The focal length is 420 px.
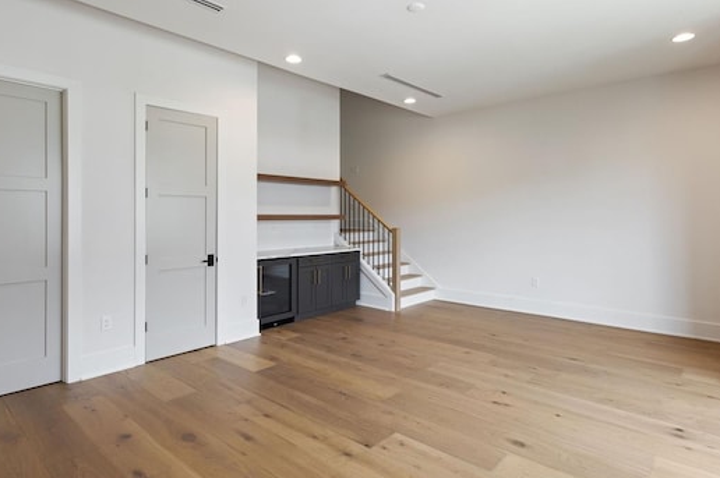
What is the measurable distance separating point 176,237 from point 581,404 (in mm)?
3689

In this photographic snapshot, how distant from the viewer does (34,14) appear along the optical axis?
3.15m

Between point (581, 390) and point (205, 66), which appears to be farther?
point (205, 66)

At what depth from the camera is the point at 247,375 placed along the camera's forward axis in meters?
3.58

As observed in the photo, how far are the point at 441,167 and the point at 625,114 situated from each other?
8.52ft

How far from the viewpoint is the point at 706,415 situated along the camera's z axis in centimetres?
290

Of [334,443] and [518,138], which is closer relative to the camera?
[334,443]

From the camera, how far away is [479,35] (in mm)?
3660

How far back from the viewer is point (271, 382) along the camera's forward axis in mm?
3427

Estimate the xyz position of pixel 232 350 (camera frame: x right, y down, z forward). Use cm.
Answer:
(-127, 111, 424)

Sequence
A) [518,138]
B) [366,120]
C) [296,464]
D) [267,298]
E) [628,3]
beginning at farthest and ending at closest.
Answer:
[366,120], [518,138], [267,298], [628,3], [296,464]

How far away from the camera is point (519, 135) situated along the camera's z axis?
19.4 ft

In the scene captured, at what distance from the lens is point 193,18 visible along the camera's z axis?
11.2 feet

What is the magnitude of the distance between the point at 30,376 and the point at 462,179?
563 cm

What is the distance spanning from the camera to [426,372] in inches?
144

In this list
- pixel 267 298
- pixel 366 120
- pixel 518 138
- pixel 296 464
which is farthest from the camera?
pixel 366 120

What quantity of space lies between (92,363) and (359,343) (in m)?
2.40

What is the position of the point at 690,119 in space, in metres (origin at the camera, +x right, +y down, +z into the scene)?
(3.65, -1.33, 4.62)

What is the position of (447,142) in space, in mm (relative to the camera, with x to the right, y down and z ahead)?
(1395, -1543, 6709)

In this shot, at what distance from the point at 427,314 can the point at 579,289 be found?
6.50 feet

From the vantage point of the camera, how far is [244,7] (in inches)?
126

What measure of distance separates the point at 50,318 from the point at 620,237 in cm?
590

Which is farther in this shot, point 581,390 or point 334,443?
point 581,390
